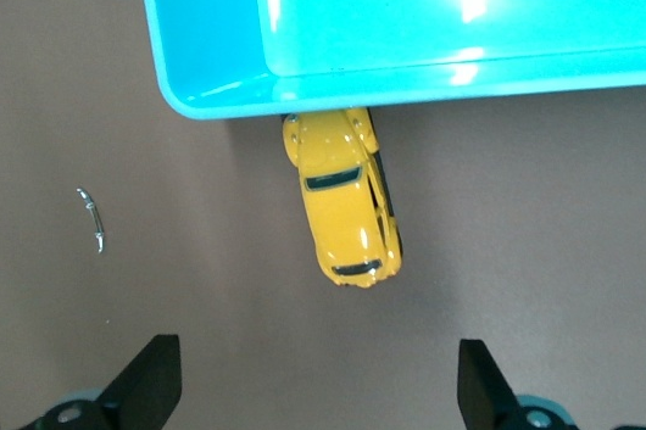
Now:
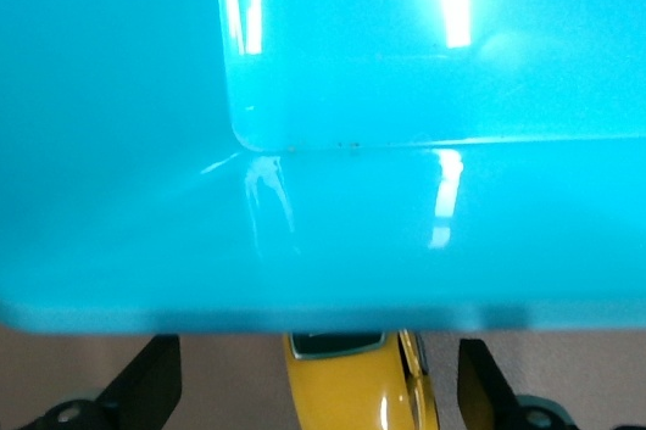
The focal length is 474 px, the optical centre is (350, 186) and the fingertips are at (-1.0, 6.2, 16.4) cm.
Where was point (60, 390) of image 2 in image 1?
[155, 230]
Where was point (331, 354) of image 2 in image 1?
[327, 187]
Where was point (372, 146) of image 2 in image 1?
[352, 70]
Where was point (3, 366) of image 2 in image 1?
[120, 227]
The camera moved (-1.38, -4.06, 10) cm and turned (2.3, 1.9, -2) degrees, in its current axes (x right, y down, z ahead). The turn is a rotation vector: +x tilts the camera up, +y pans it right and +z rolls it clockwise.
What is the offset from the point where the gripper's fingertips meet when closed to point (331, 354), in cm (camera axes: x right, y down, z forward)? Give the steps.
Same point in image 1: (327, 187)
Lens distortion: small
Corrected for the turn = (327, 187) rotated by (-2.3, -1.9, 2) degrees = (311, 205)
Shift in y = 205 − 354 = -149 px
Pixels from centre = 205 − 186 = 19 px
Depth = (focal length × move down − pixels from centre × move ahead) / shift = (474 × (-4.06) − 19 × 10) / (-149) = (-1924.44 − 190) / (-149) = -2114.44 / (-149) = 14.2 cm
Right of the camera = (x − centre x) × depth / focal length = (331 − 350) × 14.2 / 474 = -0.6 cm
Down from the camera = (y − centre y) × depth / focal length = (354 − 186) × 14.2 / 474 = 5.0 cm
From the fingertips = (right, down, depth) − fingertips = (-0.6, 5.0, 14.2) − (-1.0, 6.2, 16.4) = (0.4, -1.2, -2.2) cm
Between the fingers? maybe
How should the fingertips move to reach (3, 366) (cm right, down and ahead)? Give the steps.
Same point in image 1: (120, 227)
Lens distortion: small
Corrected for the turn = (120, 227) rotated by (-2.3, -1.9, 2) degrees = (98, 239)
Shift in y = 239 − 366 = -127 px
Pixels from centre = 239 − 186 = 53 px
Depth = (focal length × move down − pixels from centre × move ahead) / shift = (474 × (-4.06) − 53 × 10) / (-127) = (-1924.44 − 530) / (-127) = -2454.44 / (-127) = 19.3 cm
Right of the camera ≈ -14.3 cm
Down from the camera ≈ 7.4 cm
From the fingertips = (right, down, depth) − fingertips = (-14.3, 7.4, 19.3) − (-1.0, 6.2, 16.4) = (-13.3, 1.2, 2.9) cm
Between the fingers? no
